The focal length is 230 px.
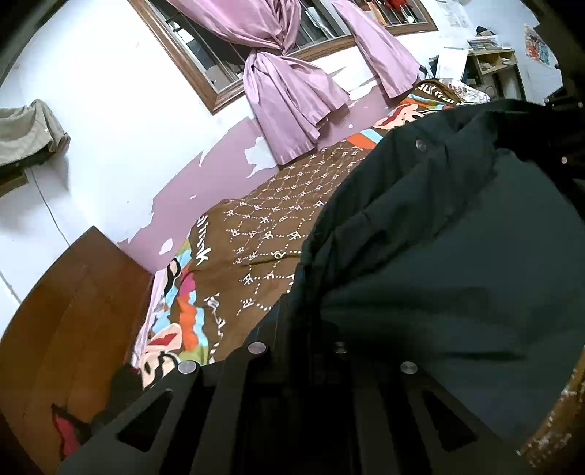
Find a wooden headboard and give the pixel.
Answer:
(66, 311)

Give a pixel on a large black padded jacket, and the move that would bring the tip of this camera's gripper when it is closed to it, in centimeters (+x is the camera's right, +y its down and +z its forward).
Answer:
(439, 256), offset (8.1, -2.9, -2.5)

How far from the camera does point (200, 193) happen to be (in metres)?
1.032

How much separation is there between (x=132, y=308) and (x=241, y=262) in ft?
2.329

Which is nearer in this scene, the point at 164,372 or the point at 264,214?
the point at 164,372

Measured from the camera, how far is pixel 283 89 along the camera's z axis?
32.48 inches

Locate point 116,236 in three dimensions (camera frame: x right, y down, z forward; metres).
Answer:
(-0.995, -0.058, 0.960)

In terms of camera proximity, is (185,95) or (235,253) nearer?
(235,253)

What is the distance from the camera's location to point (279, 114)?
897 millimetres

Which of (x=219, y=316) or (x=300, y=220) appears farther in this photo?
(x=300, y=220)

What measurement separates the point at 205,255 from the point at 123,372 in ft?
1.690

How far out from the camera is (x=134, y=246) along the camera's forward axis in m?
1.024

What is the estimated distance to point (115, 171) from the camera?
2.706 ft

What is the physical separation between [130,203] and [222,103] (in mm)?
692

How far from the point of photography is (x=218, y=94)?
0.839 m

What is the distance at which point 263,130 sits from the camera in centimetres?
95.6

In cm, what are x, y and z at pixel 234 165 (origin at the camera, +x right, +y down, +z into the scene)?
(-29.5, -39.9, 102.1)

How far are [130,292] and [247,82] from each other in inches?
44.73

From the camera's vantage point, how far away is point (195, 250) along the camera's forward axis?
0.784m
